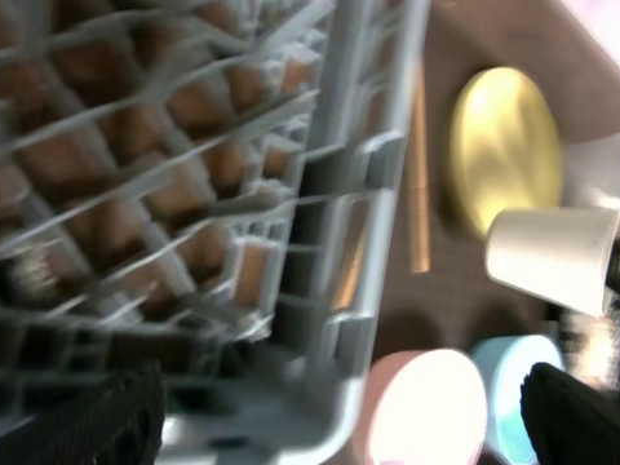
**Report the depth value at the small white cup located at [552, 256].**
approx. 0.277 m

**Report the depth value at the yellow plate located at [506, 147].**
approx. 0.450 m

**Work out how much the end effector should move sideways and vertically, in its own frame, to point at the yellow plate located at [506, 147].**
right: 0.173 m, then down: 0.043 m

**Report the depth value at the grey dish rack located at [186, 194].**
approx. 0.241 m

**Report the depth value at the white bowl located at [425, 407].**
approx. 0.315 m

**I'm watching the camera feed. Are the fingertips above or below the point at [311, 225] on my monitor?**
below

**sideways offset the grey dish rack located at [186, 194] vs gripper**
left: 0.091 m

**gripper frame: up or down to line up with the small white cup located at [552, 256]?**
down

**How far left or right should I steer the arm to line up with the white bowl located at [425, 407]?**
right: 0.061 m

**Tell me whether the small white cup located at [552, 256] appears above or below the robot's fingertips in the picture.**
above

